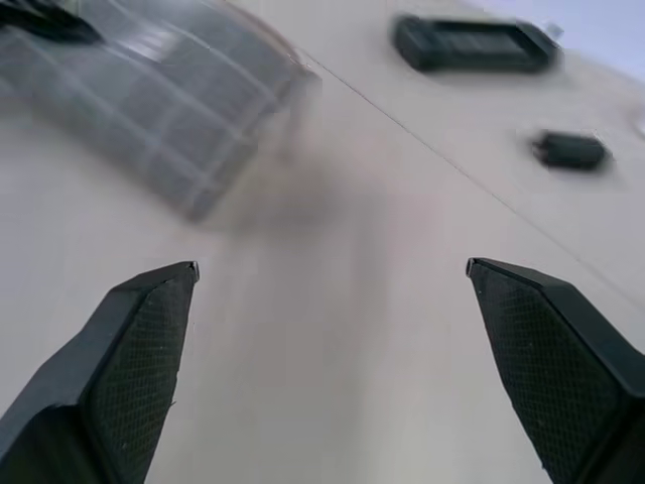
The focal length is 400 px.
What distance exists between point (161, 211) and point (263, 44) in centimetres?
12.8

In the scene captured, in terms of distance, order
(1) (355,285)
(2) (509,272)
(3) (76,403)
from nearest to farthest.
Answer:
(3) (76,403) → (2) (509,272) → (1) (355,285)

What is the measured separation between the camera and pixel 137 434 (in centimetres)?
6.6

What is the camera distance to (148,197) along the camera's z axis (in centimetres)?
27.2

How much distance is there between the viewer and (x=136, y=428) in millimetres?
66

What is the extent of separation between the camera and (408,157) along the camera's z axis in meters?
0.351

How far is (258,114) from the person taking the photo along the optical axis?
25.2 cm

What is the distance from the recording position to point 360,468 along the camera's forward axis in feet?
0.562

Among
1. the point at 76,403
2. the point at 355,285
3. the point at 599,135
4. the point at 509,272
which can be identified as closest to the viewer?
the point at 76,403

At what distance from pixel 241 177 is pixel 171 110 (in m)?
0.072

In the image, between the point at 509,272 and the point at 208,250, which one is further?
the point at 208,250

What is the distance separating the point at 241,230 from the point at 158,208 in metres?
0.058

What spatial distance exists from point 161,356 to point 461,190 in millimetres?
300

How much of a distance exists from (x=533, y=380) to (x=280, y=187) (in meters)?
0.246

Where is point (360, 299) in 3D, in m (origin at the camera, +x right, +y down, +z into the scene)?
(0.027, 0.035, 0.239)

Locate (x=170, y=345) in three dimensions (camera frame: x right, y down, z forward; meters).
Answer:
(-0.030, 0.022, 0.083)

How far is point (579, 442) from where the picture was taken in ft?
0.204

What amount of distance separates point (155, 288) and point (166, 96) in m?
0.207

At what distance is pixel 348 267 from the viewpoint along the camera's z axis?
25.6cm

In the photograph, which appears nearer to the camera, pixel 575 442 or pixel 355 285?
pixel 575 442

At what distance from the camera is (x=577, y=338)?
0.063m

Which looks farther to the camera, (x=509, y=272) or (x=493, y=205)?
(x=493, y=205)

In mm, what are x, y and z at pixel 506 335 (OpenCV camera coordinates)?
(41, 20, 84)
